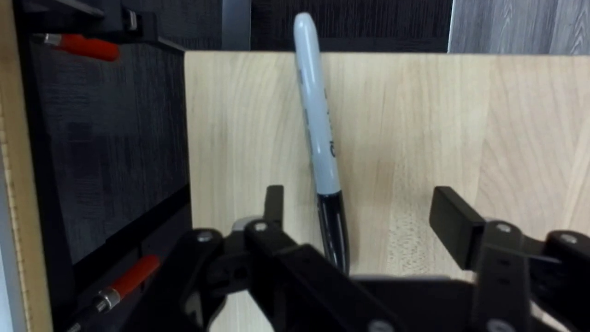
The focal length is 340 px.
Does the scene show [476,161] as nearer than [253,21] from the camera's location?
Yes

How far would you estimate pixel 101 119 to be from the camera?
3.586 feet

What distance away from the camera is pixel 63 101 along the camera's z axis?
1.087 metres

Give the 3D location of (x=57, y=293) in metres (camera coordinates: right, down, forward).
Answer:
(-0.186, 0.099, 0.263)

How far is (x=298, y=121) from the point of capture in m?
0.177

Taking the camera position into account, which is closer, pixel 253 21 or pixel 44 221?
pixel 44 221

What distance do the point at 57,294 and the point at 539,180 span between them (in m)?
0.334

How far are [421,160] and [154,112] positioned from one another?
41.42 inches

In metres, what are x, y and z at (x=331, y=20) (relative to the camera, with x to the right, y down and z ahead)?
(0.103, -0.431, 0.996)

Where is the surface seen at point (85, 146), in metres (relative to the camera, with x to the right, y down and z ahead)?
(-0.699, -0.067, 1.118)

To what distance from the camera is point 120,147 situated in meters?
1.108

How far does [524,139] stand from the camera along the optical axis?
166 millimetres

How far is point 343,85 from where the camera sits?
17.0 cm

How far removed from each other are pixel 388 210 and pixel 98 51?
30.0 cm

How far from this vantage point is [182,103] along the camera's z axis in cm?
106.3

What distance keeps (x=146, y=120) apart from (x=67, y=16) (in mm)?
911

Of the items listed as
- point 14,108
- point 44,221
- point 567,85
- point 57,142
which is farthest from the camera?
point 57,142

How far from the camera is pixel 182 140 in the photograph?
3.553 ft

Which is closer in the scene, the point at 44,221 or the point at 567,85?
the point at 567,85

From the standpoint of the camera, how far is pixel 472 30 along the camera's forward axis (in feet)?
3.143

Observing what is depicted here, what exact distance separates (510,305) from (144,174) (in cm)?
118.0

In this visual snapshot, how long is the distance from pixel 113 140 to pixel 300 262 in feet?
3.879

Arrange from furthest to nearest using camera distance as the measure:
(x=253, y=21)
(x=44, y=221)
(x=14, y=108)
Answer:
1. (x=253, y=21)
2. (x=44, y=221)
3. (x=14, y=108)
